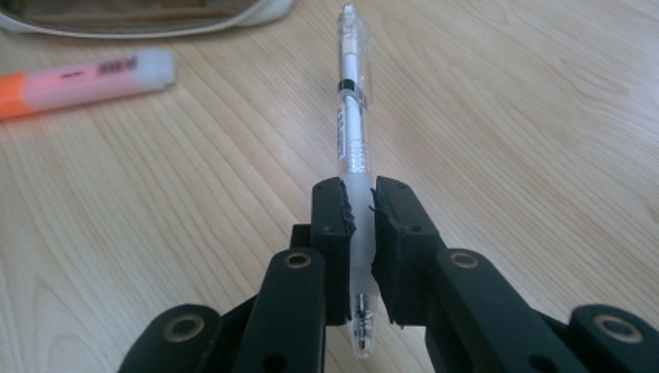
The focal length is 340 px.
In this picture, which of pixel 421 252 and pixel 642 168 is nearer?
pixel 421 252

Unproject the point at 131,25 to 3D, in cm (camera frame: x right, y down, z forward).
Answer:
(-12.7, -10.3, 21.5)

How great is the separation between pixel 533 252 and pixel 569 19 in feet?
0.498

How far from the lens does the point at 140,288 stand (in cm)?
15.0

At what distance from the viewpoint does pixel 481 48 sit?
196mm

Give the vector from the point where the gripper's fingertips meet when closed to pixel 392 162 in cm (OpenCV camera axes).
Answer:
(2.3, -1.8, 5.6)

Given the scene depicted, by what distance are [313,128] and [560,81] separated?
137 mm

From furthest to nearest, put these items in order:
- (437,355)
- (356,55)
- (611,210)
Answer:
(611,210), (356,55), (437,355)

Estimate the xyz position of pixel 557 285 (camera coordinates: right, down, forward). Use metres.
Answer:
(0.094, 0.041, 0.139)

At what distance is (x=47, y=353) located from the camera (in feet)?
0.462

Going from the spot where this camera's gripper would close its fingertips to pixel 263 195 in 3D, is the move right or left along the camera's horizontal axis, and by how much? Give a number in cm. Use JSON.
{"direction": "left", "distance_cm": 4.1}

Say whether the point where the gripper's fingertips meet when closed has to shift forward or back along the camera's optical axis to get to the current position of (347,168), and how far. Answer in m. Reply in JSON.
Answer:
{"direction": "back", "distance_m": 0.019}

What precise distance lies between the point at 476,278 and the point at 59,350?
0.554 feet

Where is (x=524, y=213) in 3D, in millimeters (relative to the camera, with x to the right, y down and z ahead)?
(89, 13, 152)

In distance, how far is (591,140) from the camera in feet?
0.544

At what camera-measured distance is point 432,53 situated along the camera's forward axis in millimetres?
197

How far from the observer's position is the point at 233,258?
0.153m

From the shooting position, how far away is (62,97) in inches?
7.38

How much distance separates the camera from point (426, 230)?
0.073 metres

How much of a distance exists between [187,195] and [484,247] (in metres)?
0.142

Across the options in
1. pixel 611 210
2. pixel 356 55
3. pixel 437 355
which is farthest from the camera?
pixel 611 210

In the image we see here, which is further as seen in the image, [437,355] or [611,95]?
[611,95]

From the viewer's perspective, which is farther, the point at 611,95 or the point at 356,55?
the point at 611,95

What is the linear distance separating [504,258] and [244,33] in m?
0.195

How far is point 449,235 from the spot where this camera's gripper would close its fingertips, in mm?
61

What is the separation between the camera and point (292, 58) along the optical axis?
20.3 centimetres

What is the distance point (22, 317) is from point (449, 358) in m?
0.181
